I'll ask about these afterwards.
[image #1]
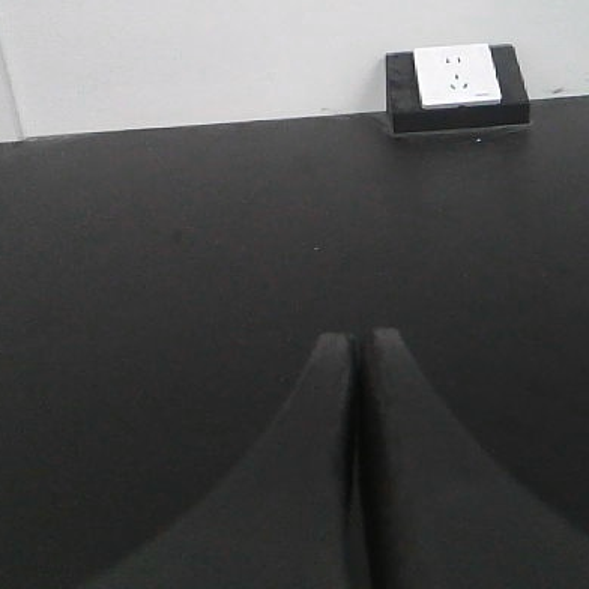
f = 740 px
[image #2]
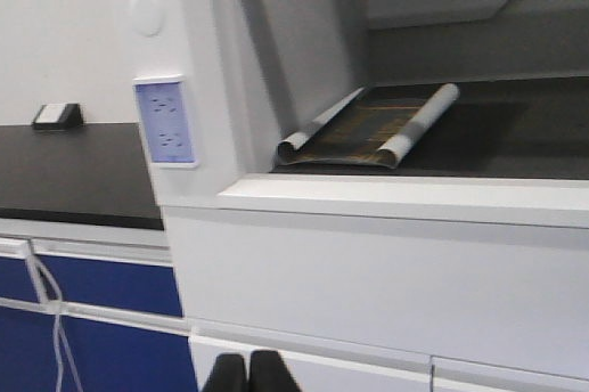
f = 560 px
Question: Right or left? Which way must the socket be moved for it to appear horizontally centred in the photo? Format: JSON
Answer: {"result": "right"}

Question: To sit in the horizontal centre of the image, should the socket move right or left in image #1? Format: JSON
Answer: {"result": "left"}

